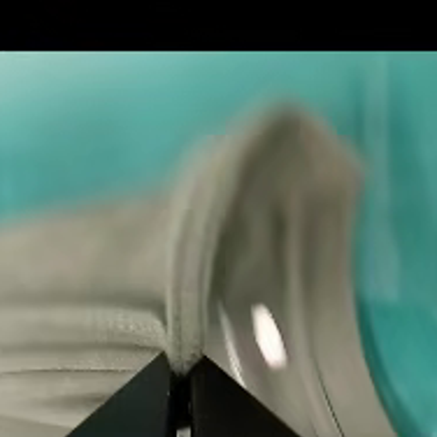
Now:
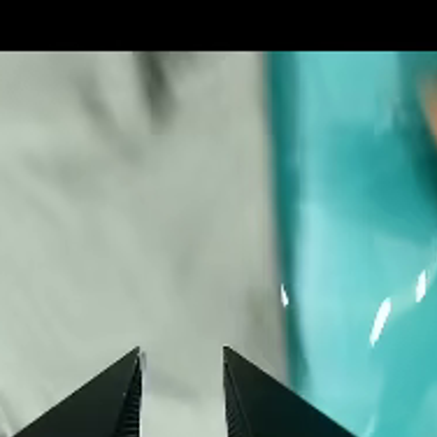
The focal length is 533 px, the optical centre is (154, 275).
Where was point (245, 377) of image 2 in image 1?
on the gripper
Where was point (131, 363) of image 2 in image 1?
on the gripper
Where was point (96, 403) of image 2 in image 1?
on the gripper
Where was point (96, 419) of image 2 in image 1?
on the gripper
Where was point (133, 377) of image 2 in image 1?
on the gripper
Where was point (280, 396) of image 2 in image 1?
on the gripper
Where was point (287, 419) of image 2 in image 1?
on the gripper
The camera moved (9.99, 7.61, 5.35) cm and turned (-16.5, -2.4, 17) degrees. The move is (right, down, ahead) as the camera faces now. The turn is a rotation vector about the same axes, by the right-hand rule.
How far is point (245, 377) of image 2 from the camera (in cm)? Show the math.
Same point in image 1: it moves with the camera, so can't triangulate
Depth: about 16.5 cm
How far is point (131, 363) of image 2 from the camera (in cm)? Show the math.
Same point in image 1: it moves with the camera, so can't triangulate
Depth: about 18.0 cm
